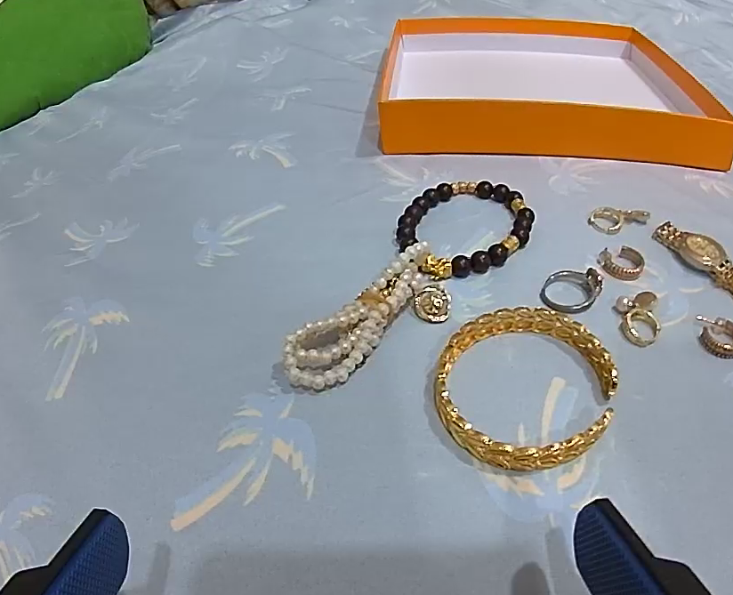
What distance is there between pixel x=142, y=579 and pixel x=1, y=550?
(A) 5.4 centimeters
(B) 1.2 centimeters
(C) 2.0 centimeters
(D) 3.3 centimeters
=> A
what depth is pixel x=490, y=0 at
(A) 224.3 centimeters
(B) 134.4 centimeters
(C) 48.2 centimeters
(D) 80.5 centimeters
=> C
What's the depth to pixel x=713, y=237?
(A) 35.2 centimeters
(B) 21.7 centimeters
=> B
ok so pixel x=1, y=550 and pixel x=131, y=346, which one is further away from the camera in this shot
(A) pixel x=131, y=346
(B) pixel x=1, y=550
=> A
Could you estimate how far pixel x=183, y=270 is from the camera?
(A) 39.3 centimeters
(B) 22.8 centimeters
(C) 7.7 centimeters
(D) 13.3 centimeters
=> B
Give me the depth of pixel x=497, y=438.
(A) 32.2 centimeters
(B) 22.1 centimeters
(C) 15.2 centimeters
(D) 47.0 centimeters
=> C
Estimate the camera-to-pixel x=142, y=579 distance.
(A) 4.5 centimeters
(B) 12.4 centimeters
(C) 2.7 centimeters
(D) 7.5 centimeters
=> B
